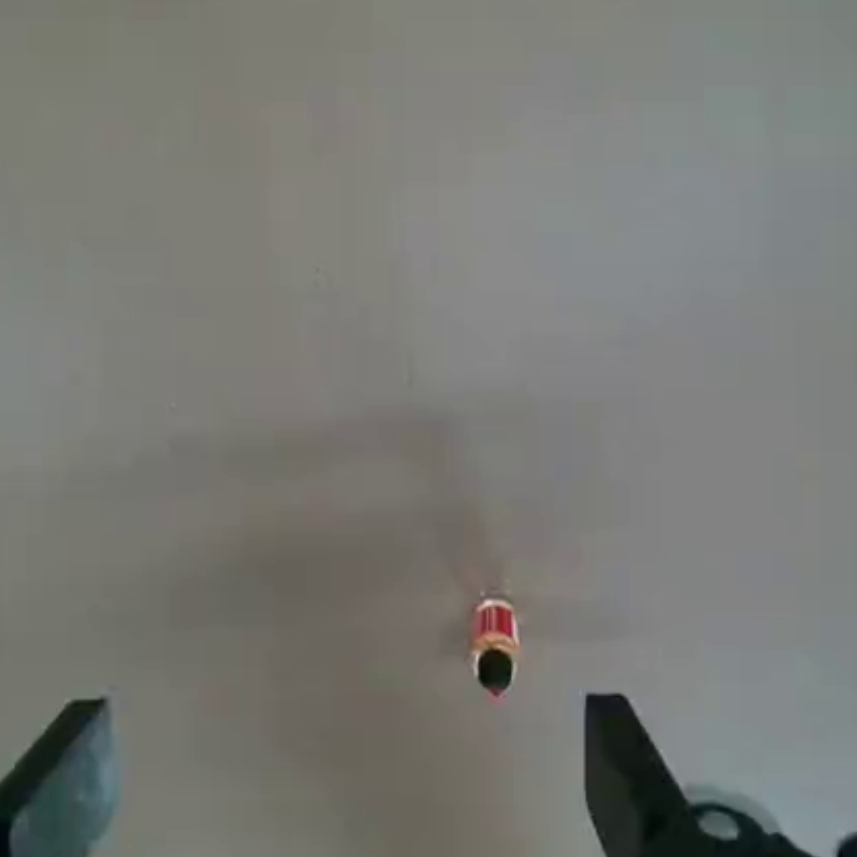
Ignoring sideways offset, the oil is ahead of the fingertips along the approach axis by thirty-five centimetres.
To center on the oil, the arm must translate right.
